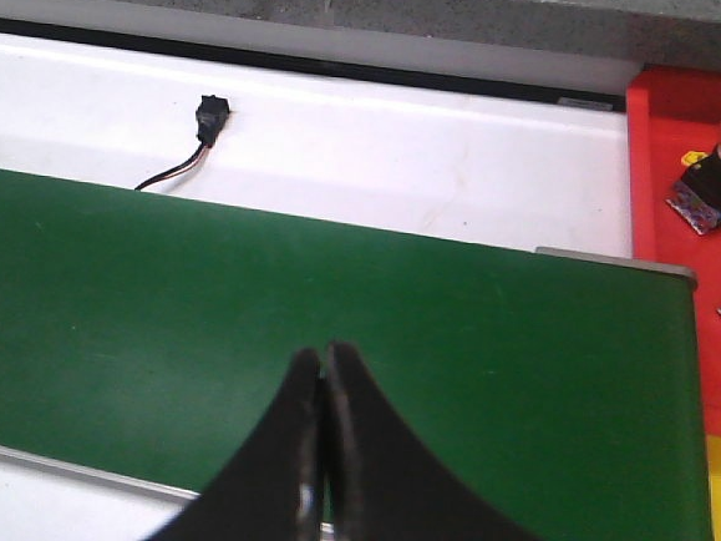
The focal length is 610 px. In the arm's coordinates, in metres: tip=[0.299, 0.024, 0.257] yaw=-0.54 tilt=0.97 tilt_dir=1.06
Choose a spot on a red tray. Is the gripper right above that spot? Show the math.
Red tray: at (674, 104)
Going straight down, the gripper lands at: (354, 539)
Error right in the picture: about 0.235 m
Error up in the picture: about 0.274 m
Picture right, in the arm's axes = (cos(yaw), sin(yaw)) = (cos(-0.54), sin(-0.54)) = (0.858, -0.514)
Picture up, in the arm's axes = (-sin(yaw), cos(yaw)) = (0.514, 0.858)
Move = error right * picture right + error up * picture up = 0.235 * (0.858, -0.514) + 0.274 * (0.514, 0.858) = (0.342, 0.114) m
New position = tip + move = (0.299, 0.024) + (0.342, 0.114) = (0.641, 0.138) m
Length of the move = sqrt(0.342^2 + 0.114^2) = 0.360 m
Lined up (within 0.02 m)? 0.360 >= 0.02, so no
